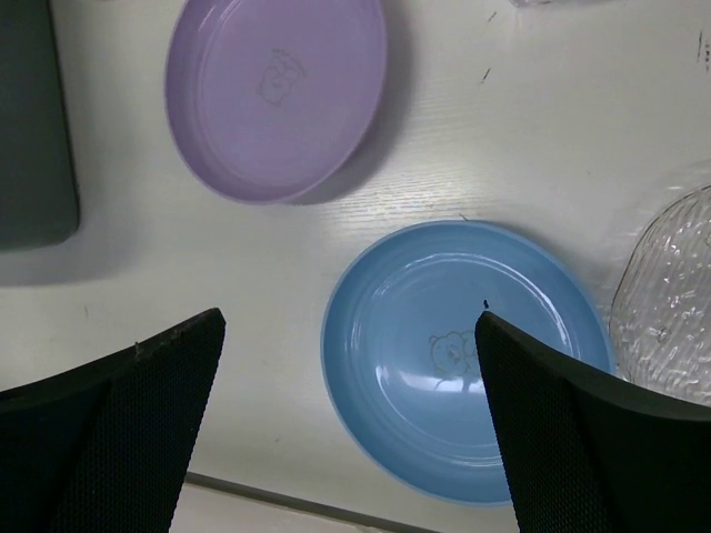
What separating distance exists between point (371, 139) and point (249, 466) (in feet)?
1.06

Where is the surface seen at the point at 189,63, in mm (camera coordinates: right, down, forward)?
(-154, -175, 379)

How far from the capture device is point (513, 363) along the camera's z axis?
0.363 feet

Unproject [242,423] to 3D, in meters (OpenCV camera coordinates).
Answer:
(-0.116, 0.152, 0.411)

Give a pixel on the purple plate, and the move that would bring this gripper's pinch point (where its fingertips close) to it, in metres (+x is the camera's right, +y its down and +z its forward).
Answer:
(278, 94), offset (-0.065, -0.155, 0.202)

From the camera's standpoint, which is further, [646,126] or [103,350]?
[103,350]

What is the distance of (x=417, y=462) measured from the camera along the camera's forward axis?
0.33 m

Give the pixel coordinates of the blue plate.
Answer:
[466,354]

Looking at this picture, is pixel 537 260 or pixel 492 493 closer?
pixel 537 260

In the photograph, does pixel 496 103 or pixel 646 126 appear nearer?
pixel 646 126

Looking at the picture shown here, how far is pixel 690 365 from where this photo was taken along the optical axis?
0.26 meters

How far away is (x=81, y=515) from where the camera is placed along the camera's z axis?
0.08m

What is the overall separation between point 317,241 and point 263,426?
18.3 cm

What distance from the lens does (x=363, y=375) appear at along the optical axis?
34.4cm

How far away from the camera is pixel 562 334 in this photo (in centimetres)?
27.9

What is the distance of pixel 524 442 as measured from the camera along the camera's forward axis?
10.3 centimetres

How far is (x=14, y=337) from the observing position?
1.790 feet

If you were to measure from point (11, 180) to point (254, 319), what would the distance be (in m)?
0.26

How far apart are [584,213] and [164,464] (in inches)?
10.42
